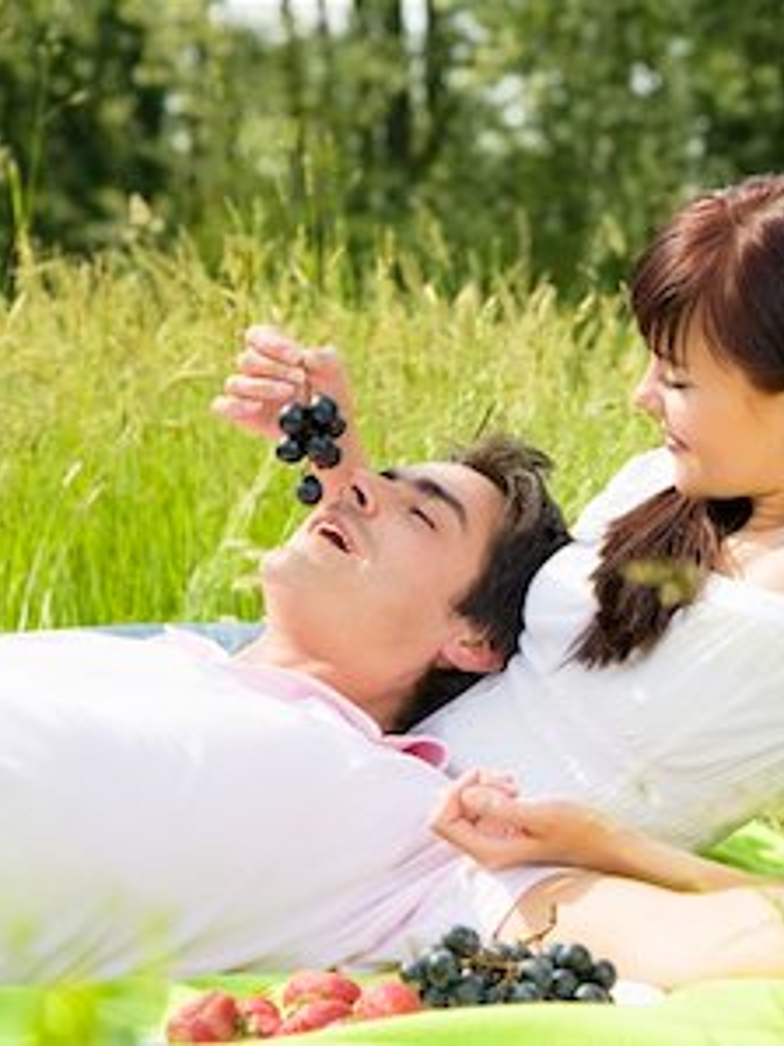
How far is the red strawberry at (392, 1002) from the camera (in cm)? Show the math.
Edges: (352, 1007), (420, 998)
Real size ~ 6.4 cm
Apparent size = sqrt((420 - 352)**2 + (1007 - 998)**2) = 69 px
Focal length ~ 2810 px
Distance from the camera = focal length * real size / apparent size = 2810 * 6.4 / 69 = 260.6 cm
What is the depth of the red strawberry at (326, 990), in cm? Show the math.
Edges: (283, 989), (360, 990)
Real size ~ 7.3 cm
Apparent size = sqrt((360 - 283)**2 + (990 - 989)**2) = 77 px
Distance from the camera = focal length * real size / apparent size = 2810 * 7.3 / 77 = 266.4 cm
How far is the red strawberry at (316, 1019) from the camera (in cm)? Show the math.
Edges: (279, 1028), (352, 1005)
Real size ~ 7.0 cm
Apparent size = sqrt((352 - 279)**2 + (1028 - 1005)**2) = 77 px
Distance from the camera = focal length * real size / apparent size = 2810 * 7.0 / 77 = 255.5 cm
